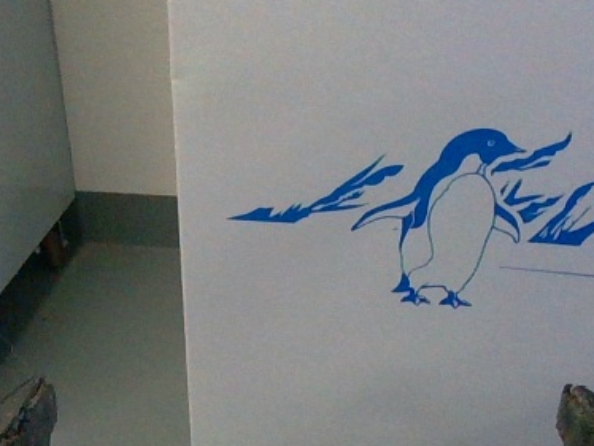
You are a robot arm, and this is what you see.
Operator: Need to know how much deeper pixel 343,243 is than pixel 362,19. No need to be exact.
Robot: 0.06 m
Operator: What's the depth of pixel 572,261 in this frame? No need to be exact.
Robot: 0.41 m
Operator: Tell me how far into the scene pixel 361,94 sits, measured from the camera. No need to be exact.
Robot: 0.38 m
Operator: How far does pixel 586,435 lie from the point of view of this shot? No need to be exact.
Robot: 0.09 m
